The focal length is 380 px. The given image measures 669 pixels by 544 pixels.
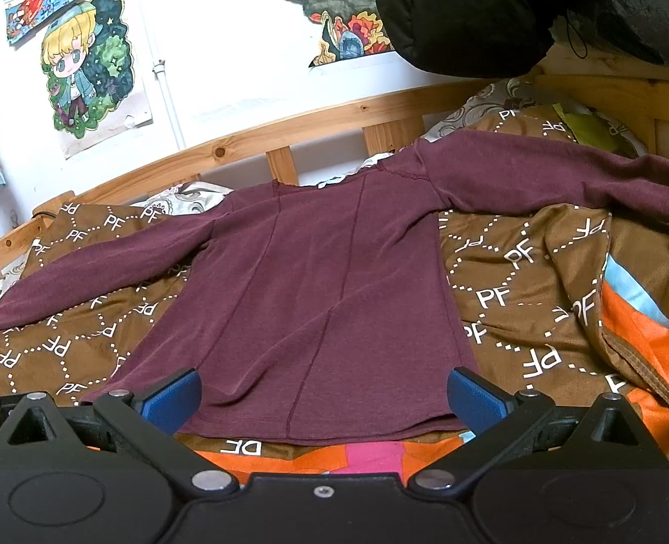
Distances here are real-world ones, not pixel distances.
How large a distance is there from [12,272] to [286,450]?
60.7cm

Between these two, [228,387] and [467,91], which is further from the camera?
[467,91]

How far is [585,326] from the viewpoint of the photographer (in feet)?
0.775

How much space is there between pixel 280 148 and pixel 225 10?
33.4 cm

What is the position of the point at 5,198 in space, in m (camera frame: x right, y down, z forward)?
(-0.889, -0.206, 0.731)

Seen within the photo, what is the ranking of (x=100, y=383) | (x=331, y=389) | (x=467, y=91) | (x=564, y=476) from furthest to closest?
(x=467, y=91)
(x=100, y=383)
(x=331, y=389)
(x=564, y=476)

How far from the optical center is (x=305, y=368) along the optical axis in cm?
33.0

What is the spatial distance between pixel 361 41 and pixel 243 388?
27.05 inches

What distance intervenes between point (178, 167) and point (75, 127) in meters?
0.317

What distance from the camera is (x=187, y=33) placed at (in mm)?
637

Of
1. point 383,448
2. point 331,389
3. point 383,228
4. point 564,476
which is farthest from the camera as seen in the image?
point 383,228

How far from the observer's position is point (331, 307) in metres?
0.389

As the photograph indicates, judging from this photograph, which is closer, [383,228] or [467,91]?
[383,228]

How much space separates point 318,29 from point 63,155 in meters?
0.649

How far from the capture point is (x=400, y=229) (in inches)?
18.21

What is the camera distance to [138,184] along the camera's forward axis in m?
0.700

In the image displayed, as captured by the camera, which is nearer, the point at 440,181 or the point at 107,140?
the point at 440,181

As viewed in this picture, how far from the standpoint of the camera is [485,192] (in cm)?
43.2

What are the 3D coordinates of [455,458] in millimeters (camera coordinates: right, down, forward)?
(23, 34, 62)

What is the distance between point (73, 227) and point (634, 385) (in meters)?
0.746

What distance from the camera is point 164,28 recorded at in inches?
24.61

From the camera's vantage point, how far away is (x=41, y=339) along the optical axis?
371 millimetres

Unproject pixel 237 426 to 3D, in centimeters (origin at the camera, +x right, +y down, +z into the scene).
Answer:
(-7.9, 12.5, 28.4)
